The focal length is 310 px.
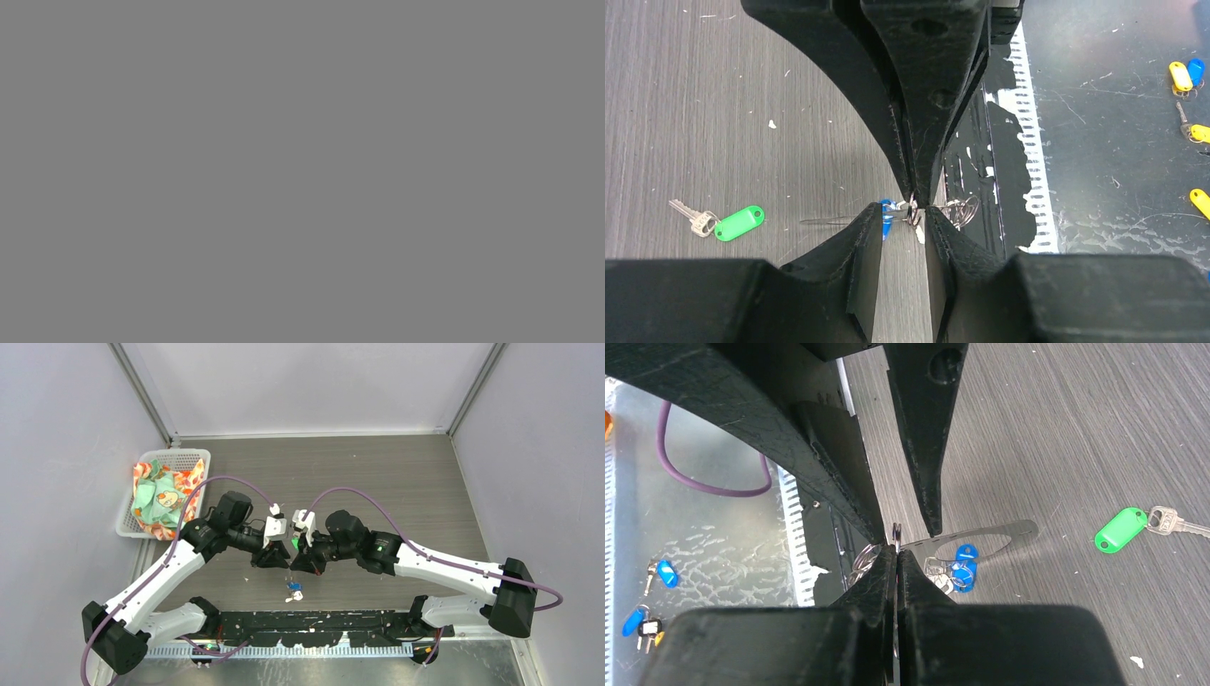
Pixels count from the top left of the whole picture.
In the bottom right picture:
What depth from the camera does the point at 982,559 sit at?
31.2 centimetres

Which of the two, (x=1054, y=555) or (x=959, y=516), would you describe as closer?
(x=1054, y=555)

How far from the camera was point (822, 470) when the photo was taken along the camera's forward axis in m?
0.097

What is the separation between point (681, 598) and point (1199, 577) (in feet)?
1.937

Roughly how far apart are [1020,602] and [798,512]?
0.280 m

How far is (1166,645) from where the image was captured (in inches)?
9.90

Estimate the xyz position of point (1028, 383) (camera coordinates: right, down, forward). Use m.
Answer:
(0.134, -0.144, 0.330)

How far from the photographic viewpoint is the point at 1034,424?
32.0cm

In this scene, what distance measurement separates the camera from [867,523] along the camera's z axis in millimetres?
123

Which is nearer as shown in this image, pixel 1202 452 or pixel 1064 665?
pixel 1064 665

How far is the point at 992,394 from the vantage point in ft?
1.116

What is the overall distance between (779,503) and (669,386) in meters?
0.363

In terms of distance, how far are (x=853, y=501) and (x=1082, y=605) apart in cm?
25.7

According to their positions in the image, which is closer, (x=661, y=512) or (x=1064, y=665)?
(x=1064, y=665)

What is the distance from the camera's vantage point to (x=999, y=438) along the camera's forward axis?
329 mm

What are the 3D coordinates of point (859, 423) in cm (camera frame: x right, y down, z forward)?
(-5.6, -12.0, 39.2)

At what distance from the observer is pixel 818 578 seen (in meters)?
0.366
